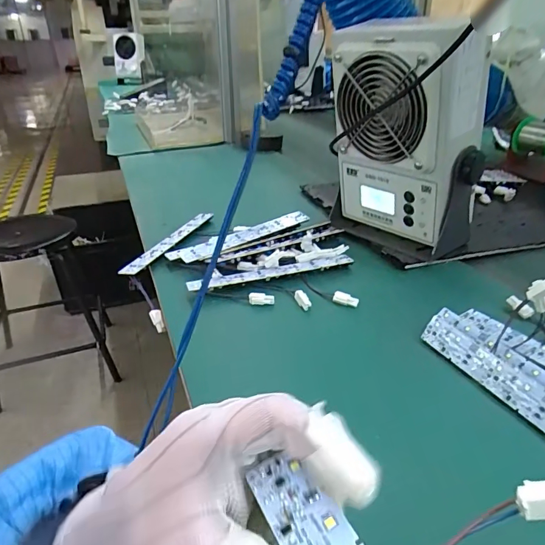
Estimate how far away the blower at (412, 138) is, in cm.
53.1
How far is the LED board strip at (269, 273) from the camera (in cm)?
50.7
